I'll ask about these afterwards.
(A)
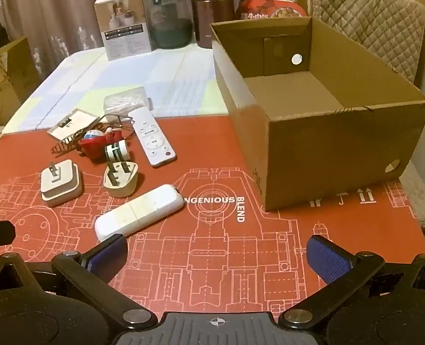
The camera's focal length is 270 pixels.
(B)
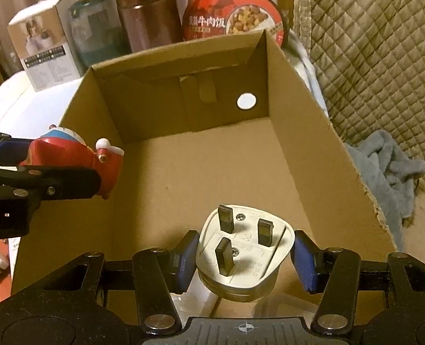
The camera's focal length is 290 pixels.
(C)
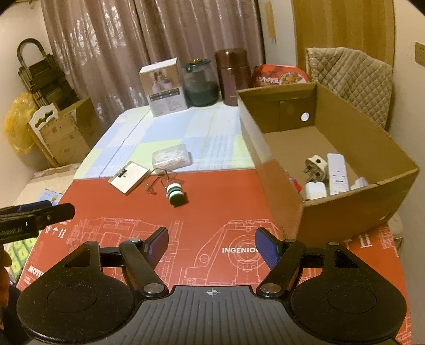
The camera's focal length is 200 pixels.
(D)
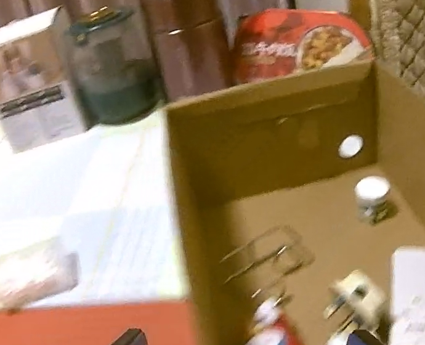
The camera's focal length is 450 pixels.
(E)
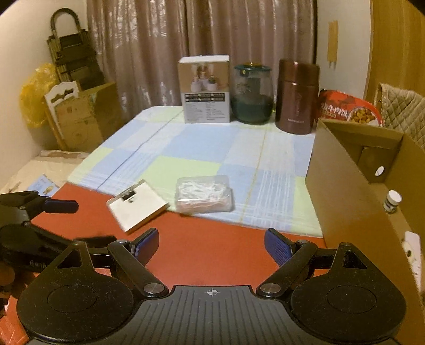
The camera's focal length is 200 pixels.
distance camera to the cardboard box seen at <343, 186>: 20 centimetres
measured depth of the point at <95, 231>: 28 centimetres
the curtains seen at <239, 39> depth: 110 centimetres
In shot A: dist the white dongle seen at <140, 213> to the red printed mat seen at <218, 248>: 10 centimetres
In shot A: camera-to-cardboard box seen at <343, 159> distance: 28 centimetres
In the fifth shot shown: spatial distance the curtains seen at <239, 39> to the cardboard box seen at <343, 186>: 135 centimetres
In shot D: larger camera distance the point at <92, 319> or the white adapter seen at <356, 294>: the point at <92, 319>
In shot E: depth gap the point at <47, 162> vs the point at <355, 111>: 62 centimetres
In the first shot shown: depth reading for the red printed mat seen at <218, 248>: 29 centimetres
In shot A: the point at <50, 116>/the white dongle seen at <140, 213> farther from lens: the point at <50, 116>
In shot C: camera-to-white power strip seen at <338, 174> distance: 33 centimetres
